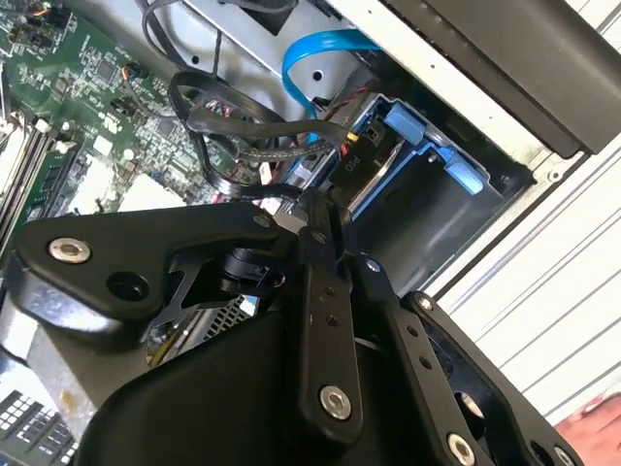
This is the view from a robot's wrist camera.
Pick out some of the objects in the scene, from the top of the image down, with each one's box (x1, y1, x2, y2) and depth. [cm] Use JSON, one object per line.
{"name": "black power cable", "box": [135, 0, 194, 70], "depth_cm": 28.8}
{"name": "green motherboard", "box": [0, 7, 258, 243], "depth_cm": 31.4}
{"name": "black power cable", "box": [123, 77, 178, 120], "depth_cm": 29.3}

